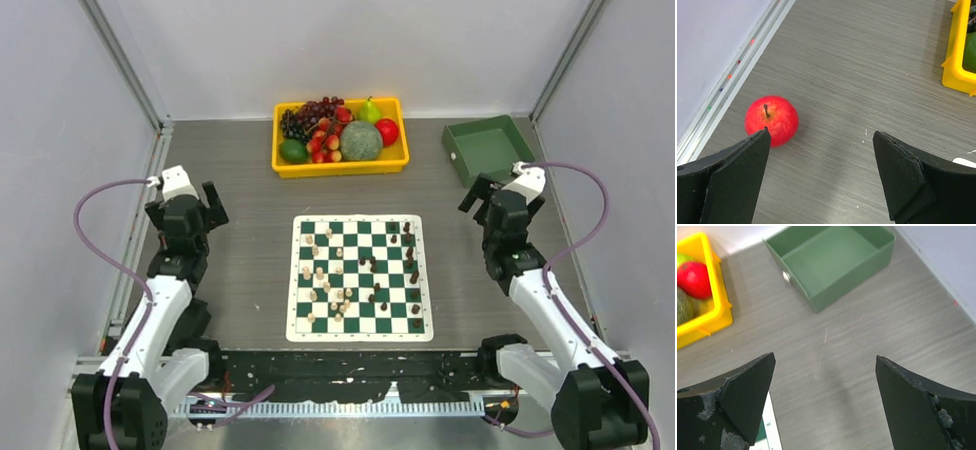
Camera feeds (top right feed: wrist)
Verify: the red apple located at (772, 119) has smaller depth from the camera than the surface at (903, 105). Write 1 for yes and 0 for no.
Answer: 1
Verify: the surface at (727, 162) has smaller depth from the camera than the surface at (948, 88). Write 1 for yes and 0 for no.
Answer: 1
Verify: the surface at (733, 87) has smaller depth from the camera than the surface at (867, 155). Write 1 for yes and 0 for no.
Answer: 0
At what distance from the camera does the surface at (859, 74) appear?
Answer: 0.354 metres
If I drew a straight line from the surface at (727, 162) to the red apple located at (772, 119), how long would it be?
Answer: 0.168 metres
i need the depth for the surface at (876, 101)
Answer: 0.337 metres
